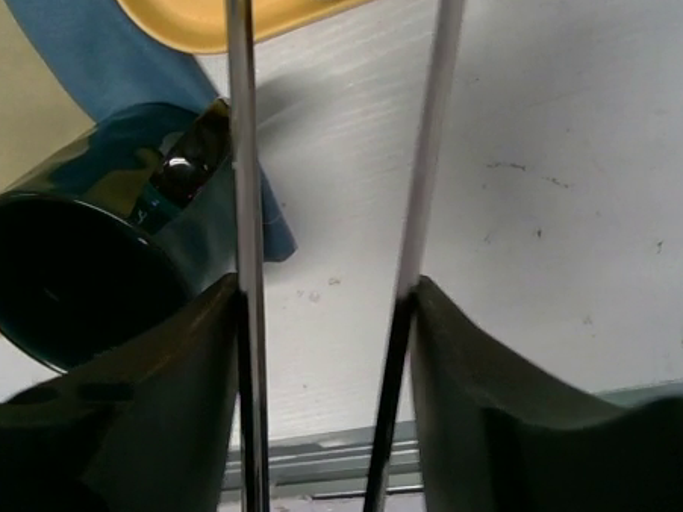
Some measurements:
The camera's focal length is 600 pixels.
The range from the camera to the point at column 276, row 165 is 10.3 in.
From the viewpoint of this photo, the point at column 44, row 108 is 10.3 in away.
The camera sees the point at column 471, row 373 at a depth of 3.4 in.
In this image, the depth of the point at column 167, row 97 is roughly 9.7 in.
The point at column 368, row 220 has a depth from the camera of 10.6 in.
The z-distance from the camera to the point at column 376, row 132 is 9.6 in.
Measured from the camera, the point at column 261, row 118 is 9.8 in away.
